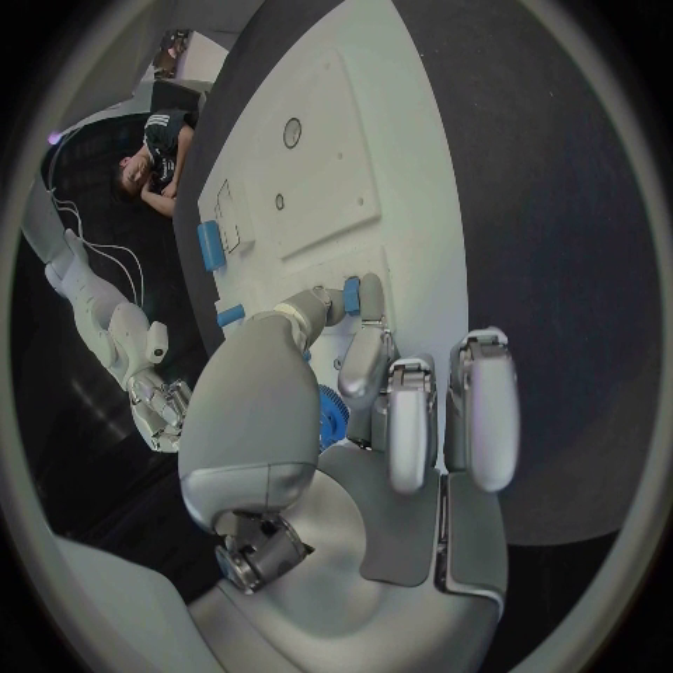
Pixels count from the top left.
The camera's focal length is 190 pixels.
what is distance between the board at x=351, y=156 and the spot at x=456, y=171
I need it in inches. A rough figure will do. 3 inches
ok so the board at x=351, y=156 and the spot at x=330, y=417, which one is further away from the camera in this shot the spot at x=330, y=417
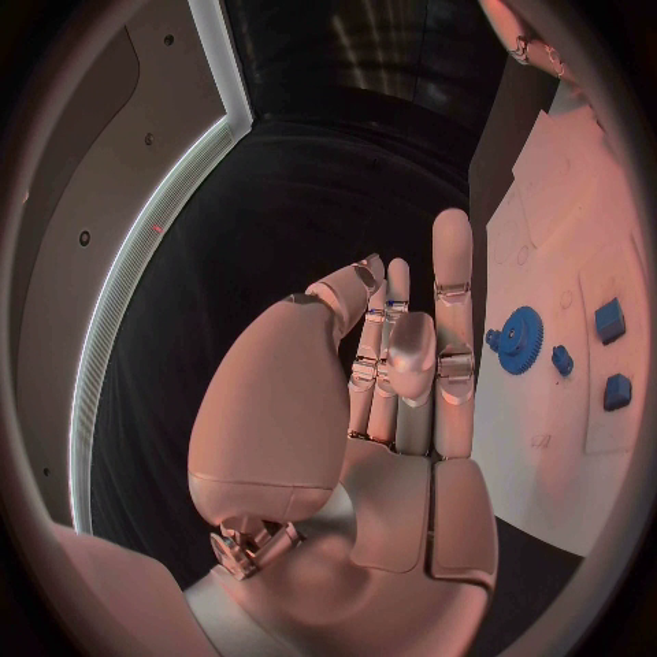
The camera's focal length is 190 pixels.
what is distance between the spot at x=277, y=233 and the spot at x=226, y=329
I need it in inches. A rough figure will do. 15 inches
